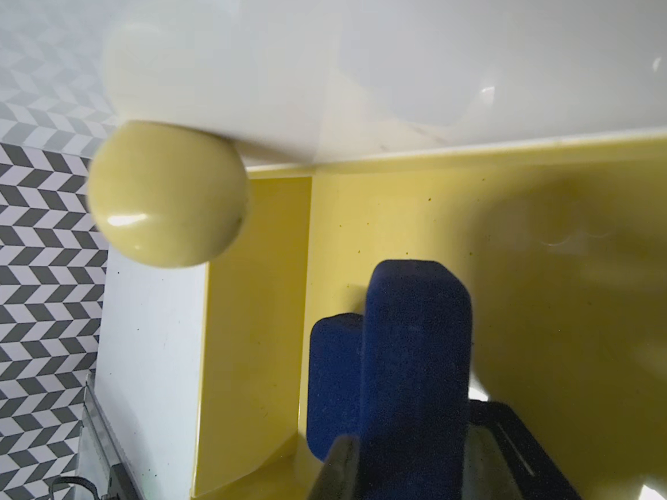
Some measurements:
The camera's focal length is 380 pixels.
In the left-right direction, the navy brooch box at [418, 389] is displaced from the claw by 6 millimeters right.
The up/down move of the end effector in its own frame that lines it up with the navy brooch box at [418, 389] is 25 millimeters up.
